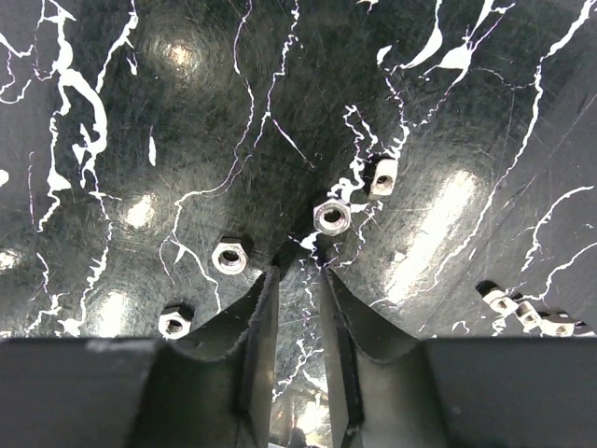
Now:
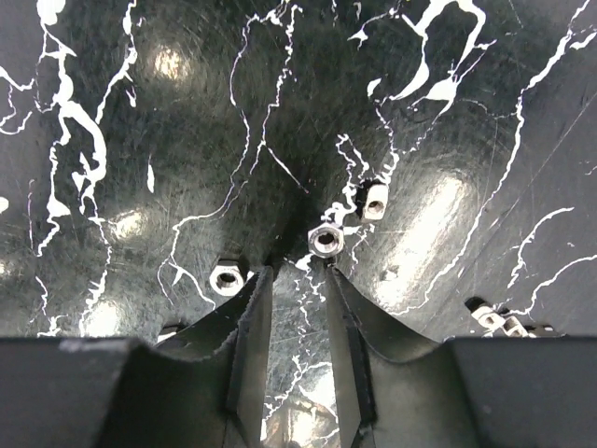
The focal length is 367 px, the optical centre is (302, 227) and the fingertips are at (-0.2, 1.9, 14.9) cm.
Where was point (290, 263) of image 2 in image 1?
[295, 242]
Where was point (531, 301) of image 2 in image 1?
[546, 285]
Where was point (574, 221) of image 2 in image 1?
[593, 201]
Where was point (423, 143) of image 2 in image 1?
[434, 115]
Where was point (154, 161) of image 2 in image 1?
[155, 132]
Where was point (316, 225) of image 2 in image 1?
[322, 201]
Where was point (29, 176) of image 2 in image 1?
[29, 148]
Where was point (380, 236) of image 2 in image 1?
[388, 214]
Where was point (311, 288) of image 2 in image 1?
[316, 269]
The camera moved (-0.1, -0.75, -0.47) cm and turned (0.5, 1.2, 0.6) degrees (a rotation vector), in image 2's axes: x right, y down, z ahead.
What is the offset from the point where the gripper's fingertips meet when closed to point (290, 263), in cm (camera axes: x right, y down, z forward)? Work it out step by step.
Same point in image 1: (295, 242)
Lens distortion: small
Corrected for the turn = (295, 242) rotated by (-0.5, -1.2, -0.6) degrees = (287, 245)
Parallax in y = 245 − 263 = -18 px
Pixels from centre = 245 − 227 = 18 px
Depth = (focal length × move down − pixels from centre × move ahead) / parallax = (367 × (-0.75) − 18 × (-0.47)) / (-18) = (-275.25 − (-8.46)) / (-18) = -266.79 / (-18) = 14.8 cm
Right of the camera = (x − centre x) × depth / focal length = (290 − 302) × 14.8 / 367 = -0.5 cm
Down from the camera = (y − centre y) × depth / focal length = (263 − 227) × 14.8 / 367 = 1.5 cm
Offset = (right, down, depth) − fingertips = (-0.5, 1.5, 14.8) − (-0.2, 1.9, 14.9) = (-0.3, -0.4, -0.1) cm
Between the fingers? yes
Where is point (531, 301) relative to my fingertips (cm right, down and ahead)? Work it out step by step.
Same point in image 1: (546, 285)
Lens distortion: small
Corrected for the turn = (546, 285) rotated by (-0.5, -1.2, -0.6) degrees = (536, 285)
Parallax in y = 285 − 301 = -16 px
Pixels from centre = 285 − 227 = 58 px
Depth = (focal length × move down − pixels from centre × move ahead) / parallax = (367 × (-0.75) − 58 × (-0.47)) / (-16) = (-275.25 − (-27.26)) / (-16) = -247.99 / (-16) = 15.5 cm
Right of the camera = (x − centre x) × depth / focal length = (531 − 302) × 15.5 / 367 = 9.7 cm
Down from the camera = (y − centre y) × depth / focal length = (301 − 227) × 15.5 / 367 = 3.1 cm
Offset = (right, down, depth) − fingertips = (9.7, 3.1, 15.5) − (-0.2, 1.9, 14.9) = (9.9, 1.2, 0.6) cm
Between the fingers? no
